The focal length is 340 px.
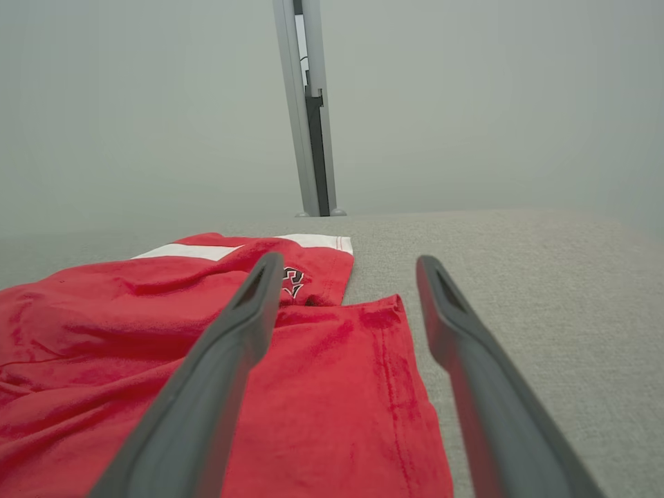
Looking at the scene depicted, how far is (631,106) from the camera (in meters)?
0.600

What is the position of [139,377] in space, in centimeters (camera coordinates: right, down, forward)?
(-11.4, 7.6, 20.5)

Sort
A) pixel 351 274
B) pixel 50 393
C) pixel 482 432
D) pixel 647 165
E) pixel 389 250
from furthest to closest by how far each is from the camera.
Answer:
pixel 647 165
pixel 389 250
pixel 351 274
pixel 50 393
pixel 482 432

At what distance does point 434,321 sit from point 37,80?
932 millimetres

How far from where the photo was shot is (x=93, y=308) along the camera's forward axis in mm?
232

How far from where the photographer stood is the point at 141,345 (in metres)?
0.219

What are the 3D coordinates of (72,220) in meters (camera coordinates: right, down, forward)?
(-0.622, -0.068, 0.833)

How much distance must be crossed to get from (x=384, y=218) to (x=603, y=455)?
0.321 meters

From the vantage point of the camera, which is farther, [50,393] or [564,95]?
[564,95]

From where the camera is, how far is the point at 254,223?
1.520ft

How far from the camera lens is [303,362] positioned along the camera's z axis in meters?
0.221

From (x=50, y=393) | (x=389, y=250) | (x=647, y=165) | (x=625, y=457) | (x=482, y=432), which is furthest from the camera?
(x=647, y=165)

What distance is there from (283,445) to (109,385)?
11.0 cm

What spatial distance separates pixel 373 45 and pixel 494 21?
0.714ft

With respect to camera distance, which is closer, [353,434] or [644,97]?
[353,434]

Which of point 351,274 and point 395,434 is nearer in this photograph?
point 395,434

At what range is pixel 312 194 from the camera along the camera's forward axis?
77.0cm

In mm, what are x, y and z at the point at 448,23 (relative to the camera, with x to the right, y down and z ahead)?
(207, -404, 578)

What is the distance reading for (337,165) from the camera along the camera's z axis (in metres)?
0.734

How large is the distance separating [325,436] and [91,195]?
0.855 metres

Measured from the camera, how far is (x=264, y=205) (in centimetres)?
78.4

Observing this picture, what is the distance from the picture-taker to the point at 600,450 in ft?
0.537

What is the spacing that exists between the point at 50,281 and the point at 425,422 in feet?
0.956
